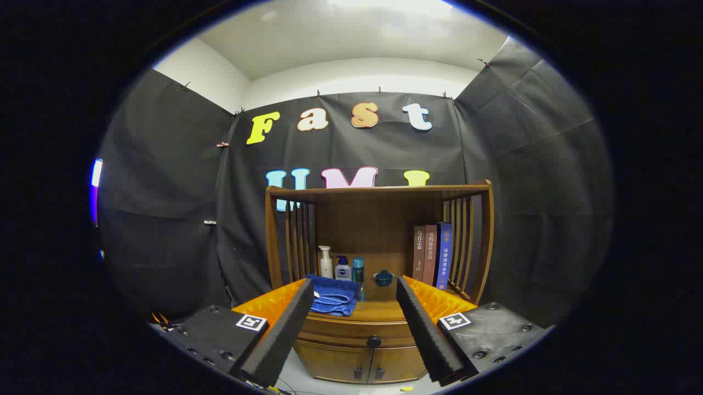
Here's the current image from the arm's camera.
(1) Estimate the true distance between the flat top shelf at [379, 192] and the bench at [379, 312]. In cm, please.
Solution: Roughly 39.0 cm.
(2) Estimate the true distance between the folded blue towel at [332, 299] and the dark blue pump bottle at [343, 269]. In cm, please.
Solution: Roughly 20.1 cm.
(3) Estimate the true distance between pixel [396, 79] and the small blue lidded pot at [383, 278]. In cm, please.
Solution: Roughly 192.7 cm.
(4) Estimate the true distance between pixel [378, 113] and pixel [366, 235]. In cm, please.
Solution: Roughly 111.6 cm.
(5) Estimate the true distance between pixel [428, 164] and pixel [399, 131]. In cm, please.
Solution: Roughly 36.4 cm.
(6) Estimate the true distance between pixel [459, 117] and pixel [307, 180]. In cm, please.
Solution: Roughly 138.7 cm.
